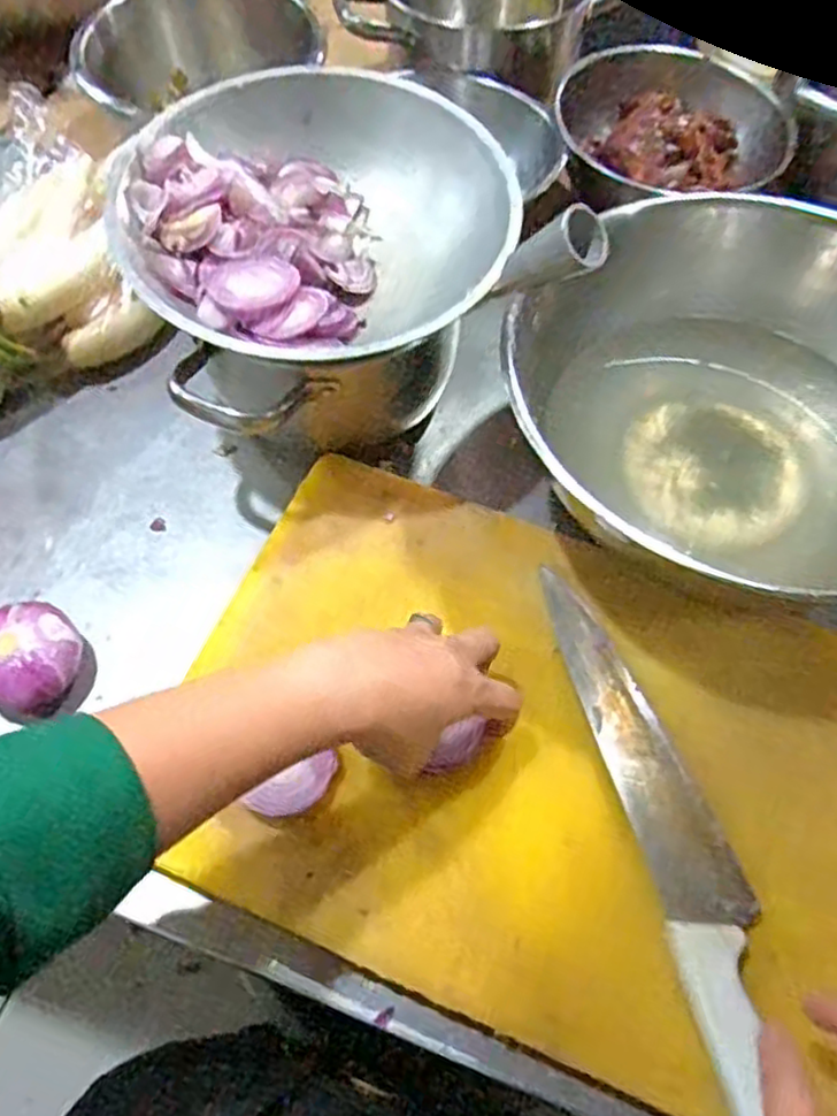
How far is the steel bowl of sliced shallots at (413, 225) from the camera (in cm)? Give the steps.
Opposite edges: (105, 216), (524, 216)
True size: about 29.2 cm
Apparent size = 524 - 105 = 419 px
Focal length: about 800 px
Distance from the camera = focal length * true size / apparent size = 800 * 29.2 / 419 = 55.8 cm
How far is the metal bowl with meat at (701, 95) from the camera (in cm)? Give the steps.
Opposite edges: (556, 124), (797, 126)
True size: about 22.6 cm
Apparent size = sqrt((797 - 556)^2 + (126 - 124)^2) = 241 px
Distance from the camera = focal length * true size / apparent size = 800 * 22.6 / 241 = 75.0 cm
